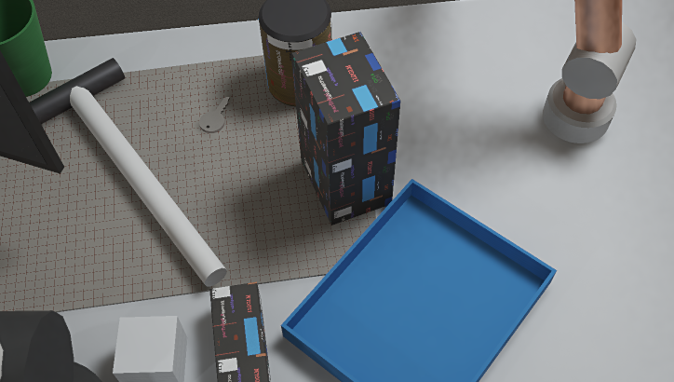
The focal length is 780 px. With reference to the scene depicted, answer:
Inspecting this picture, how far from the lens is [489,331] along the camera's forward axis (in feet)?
2.341

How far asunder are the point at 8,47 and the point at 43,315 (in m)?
0.379

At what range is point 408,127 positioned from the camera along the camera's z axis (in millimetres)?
844

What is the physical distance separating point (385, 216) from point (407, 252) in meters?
0.040

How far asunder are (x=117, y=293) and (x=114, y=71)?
0.263m

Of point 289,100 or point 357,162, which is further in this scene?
point 289,100

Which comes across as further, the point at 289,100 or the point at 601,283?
the point at 289,100

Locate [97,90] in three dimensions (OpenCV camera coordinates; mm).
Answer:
(-266, -111, 860)

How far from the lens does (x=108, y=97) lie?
0.870 meters

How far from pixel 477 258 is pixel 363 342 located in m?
0.140

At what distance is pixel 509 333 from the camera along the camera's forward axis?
68.7 centimetres

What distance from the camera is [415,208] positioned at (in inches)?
30.92

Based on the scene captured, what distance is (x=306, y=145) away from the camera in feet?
2.486

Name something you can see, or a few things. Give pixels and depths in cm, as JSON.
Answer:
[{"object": "box", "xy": [346, 126], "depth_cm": 64.9}, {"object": "cube", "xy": [151, 354], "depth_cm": 65.6}, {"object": "can", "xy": [289, 34], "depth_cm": 76.8}, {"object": "key", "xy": [214, 118], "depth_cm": 84.7}]

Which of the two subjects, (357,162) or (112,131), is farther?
(112,131)

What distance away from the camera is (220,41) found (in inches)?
36.08

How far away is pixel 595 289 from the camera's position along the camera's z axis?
738mm

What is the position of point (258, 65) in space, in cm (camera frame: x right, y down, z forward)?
(-9.0, -14.4, 89.2)
